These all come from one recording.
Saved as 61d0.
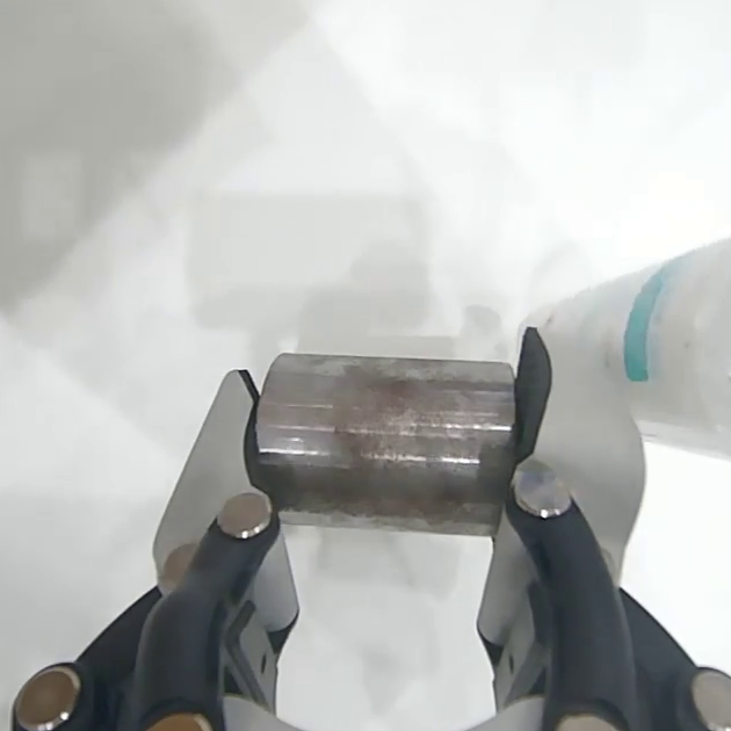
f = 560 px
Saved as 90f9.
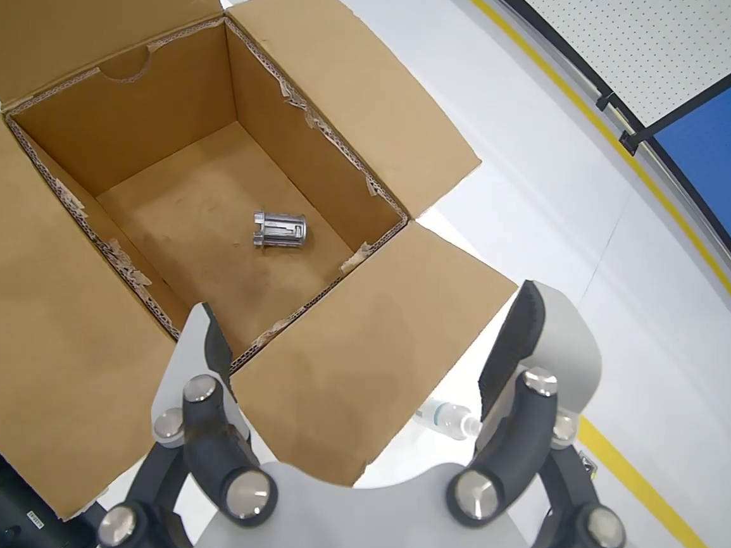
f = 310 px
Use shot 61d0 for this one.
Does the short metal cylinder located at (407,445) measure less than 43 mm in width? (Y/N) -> Y
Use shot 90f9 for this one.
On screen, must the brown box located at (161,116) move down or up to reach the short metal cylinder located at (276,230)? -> down
